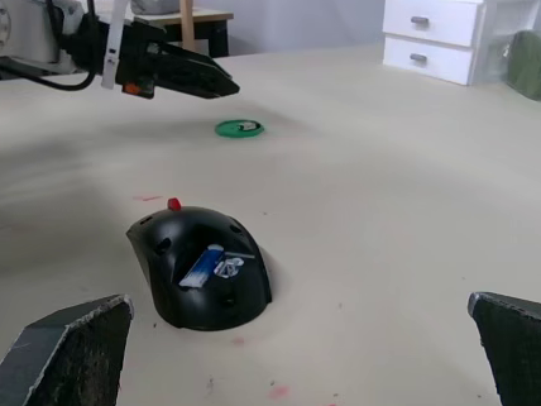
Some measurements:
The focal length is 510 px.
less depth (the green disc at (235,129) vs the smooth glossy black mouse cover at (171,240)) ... The smooth glossy black mouse cover.
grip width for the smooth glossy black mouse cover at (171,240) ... 56 mm.
